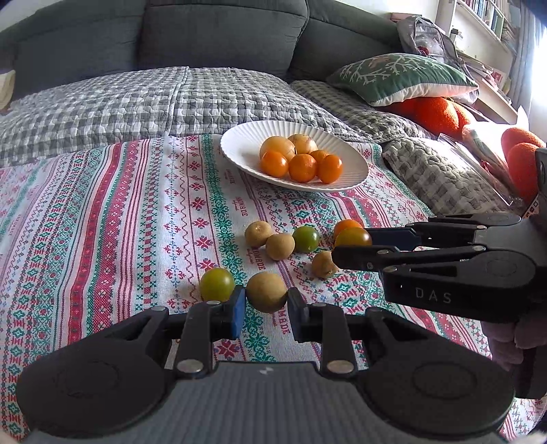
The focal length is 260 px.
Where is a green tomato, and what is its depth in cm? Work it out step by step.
Position in the image: (306, 236)
Opposite edges: (304, 226), (308, 252)
Size in the image = √((308 - 304)² + (252 - 226)²) = 26 px
Real size ≈ 2.6 cm
Distance from the camera = focal length × real size / size in the image = 260 × 2.6 / 26 = 26.0 cm
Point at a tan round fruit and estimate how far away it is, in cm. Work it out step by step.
Position in the image: (265, 290)
Opposite edges: (257, 273), (276, 311)
Size in the image = √((276 - 257)² + (311 - 273)²) = 42 px
Real size ≈ 2.5 cm
Distance from the camera = focal length × real size / size in the image = 260 × 2.5 / 42 = 15.5 cm
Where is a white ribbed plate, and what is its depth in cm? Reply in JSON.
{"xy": [242, 141], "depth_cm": 35.7}
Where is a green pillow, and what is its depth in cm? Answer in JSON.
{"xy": [386, 79], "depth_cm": 49.2}
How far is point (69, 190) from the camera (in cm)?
26.5
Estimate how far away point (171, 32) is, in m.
0.621
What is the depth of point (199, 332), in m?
0.079
